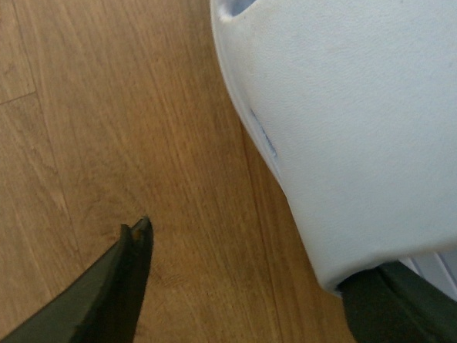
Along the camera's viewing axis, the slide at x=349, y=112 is 69 mm out.
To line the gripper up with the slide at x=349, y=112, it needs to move 22 mm right.
